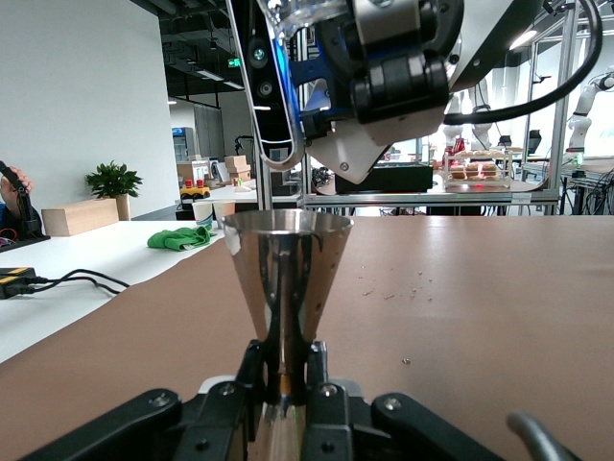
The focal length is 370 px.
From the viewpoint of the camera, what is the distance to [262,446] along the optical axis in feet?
0.45

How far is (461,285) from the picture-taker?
0.63 meters

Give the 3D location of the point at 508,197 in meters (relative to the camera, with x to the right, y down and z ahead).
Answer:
(0.929, -0.174, 1.725)

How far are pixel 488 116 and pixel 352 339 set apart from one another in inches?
12.70

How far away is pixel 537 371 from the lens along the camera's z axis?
38.3cm

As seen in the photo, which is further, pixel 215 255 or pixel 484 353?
pixel 215 255

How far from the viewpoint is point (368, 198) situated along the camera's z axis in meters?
1.83

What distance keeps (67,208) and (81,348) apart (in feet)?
3.02

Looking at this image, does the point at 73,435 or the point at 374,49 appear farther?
the point at 374,49

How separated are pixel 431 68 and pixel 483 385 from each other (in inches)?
12.49

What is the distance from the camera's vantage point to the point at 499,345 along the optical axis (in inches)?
17.20

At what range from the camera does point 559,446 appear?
281 millimetres

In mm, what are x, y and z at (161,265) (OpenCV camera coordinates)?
(-340, 71, 850)

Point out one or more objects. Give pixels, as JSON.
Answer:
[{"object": "clear cup", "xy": [302, 14]}]

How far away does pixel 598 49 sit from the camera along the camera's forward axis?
211 millimetres

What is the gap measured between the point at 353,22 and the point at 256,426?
7.25 inches

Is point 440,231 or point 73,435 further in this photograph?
point 440,231

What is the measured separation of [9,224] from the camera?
1.14 m
